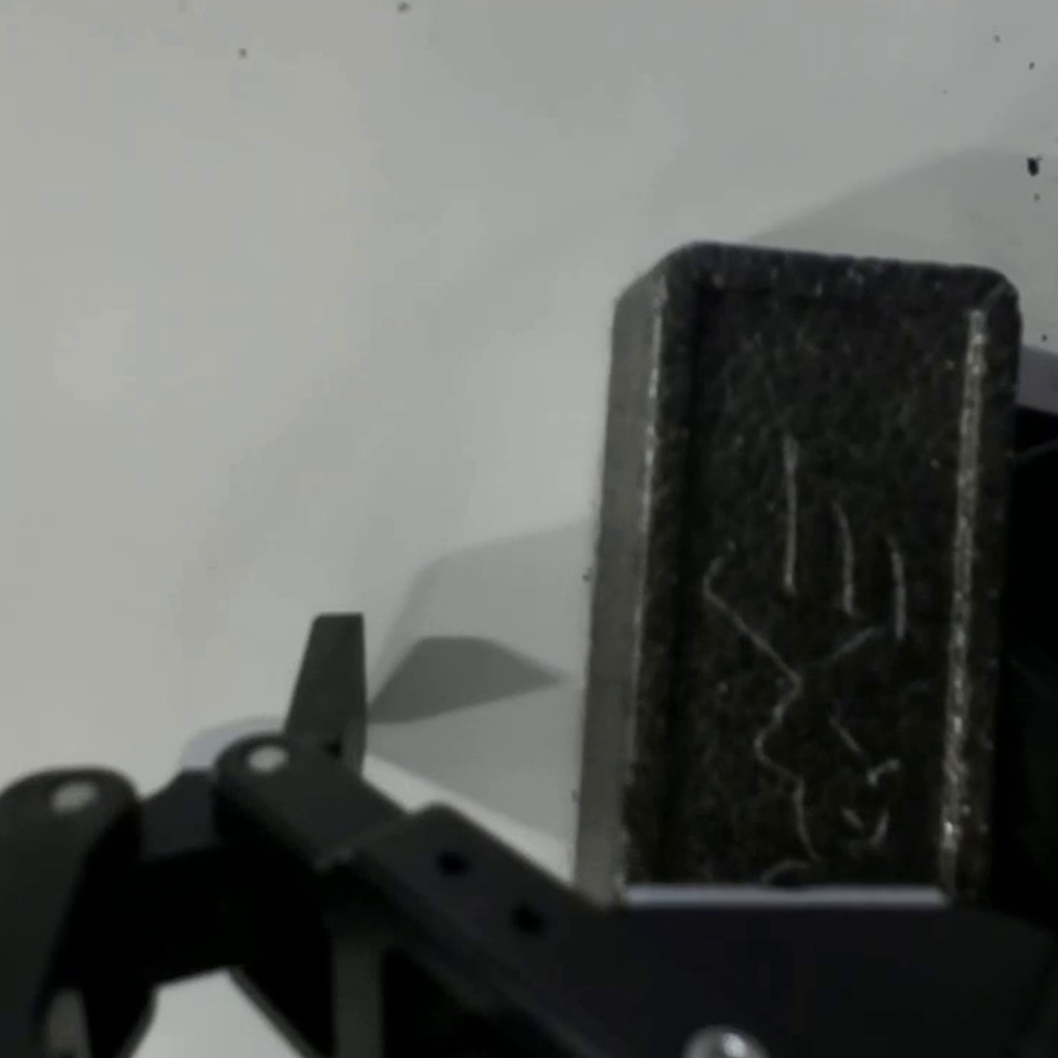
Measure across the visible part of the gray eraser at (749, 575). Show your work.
True span ≈ 5.3 cm
Edge pixels: (599, 566), (999, 591)
Span in pixels = √((999 - 599)² + (591 - 566)²) = 401 px
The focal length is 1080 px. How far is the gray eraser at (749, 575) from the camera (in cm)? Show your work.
Distance = focal length × true span / span in pixels = 1080 × 5.3 / 401 = 14.3 cm
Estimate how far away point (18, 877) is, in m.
0.096
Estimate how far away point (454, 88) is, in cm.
16.7
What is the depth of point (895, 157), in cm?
17.4
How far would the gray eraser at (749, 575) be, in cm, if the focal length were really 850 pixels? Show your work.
Distance = focal length × true span / span in pixels = 850 × 5.3 / 401 = 11.2 cm
